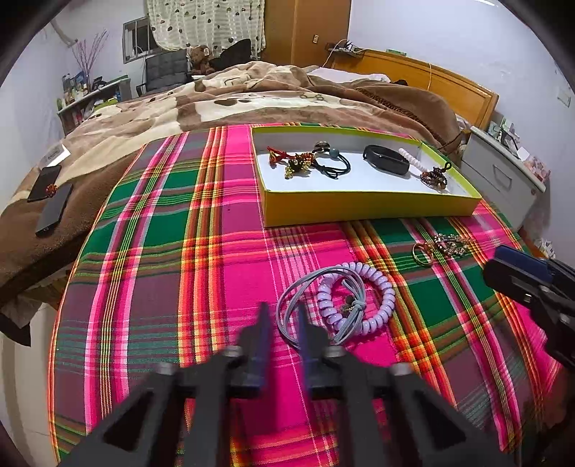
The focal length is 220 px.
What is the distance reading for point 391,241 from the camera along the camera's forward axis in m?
0.17

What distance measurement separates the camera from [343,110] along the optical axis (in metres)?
0.67

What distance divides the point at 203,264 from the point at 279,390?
96mm

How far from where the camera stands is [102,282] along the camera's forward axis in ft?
0.42

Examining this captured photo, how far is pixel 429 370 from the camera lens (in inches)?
4.10

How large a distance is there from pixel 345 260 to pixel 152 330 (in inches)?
5.52

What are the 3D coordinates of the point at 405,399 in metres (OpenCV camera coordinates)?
(0.038, 0.046, 0.050)

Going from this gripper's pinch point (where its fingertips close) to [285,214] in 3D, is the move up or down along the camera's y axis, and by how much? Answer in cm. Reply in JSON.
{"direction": "up", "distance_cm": 6.2}

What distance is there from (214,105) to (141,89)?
6.055 ft

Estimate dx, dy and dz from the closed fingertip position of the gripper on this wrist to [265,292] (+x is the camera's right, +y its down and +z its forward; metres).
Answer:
(-0.012, -0.009, 0.007)

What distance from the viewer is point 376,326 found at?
0.12 m

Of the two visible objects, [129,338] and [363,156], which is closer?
[129,338]

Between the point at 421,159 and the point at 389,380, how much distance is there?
36.4 cm

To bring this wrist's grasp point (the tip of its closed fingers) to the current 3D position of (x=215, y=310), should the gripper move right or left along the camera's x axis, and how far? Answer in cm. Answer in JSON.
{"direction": "left", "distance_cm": 4.2}

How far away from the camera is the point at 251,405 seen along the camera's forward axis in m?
0.09

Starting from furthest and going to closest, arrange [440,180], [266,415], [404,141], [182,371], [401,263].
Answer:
1. [404,141]
2. [440,180]
3. [401,263]
4. [266,415]
5. [182,371]

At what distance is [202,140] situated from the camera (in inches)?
11.40

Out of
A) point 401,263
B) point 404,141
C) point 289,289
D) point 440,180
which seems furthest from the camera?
point 404,141

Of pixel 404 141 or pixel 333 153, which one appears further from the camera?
pixel 404 141

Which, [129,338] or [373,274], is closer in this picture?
[129,338]

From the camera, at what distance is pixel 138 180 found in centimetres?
21.3

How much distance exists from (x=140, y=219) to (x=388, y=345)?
0.22 meters

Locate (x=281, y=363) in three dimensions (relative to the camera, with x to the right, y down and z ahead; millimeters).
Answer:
(-2, 61, 110)

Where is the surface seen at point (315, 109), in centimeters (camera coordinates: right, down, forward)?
(10.1, -47.2, 61.9)

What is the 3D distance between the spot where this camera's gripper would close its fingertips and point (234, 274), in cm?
4.1

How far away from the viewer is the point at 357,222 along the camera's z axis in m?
0.19

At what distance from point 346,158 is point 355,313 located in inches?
8.10
